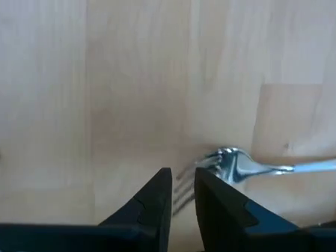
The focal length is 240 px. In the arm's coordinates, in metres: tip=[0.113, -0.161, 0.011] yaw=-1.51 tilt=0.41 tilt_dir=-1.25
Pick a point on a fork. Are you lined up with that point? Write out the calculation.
Fork: at (237, 166)
Going straight down, the gripper lands at: (160, 164)
Offset right in the image ≈ 0.050 m
Offset up in the image ≈ -0.008 m
Image right, in the arm's axes = (cos(yaw), sin(yaw)) = (cos(-1.51), sin(-1.51)) = (0.061, -0.998)
Image up, in the arm's axes = (-sin(yaw), cos(yaw)) = (0.998, 0.061)
Move = offset right × image right + offset up × image up = 0.050 × (0.061, -0.998) + (-0.008) × (0.998, 0.061) = (-0.005, -0.050) m
New position = tip + move = (0.113, -0.161) + (-0.005, -0.050) = (0.108, -0.211) m
Distance to move = √((-0.005)² + (-0.050)²) = 0.050 m
Lined up (within 0.02 m)? 0.050 ≥ 0.02, so no
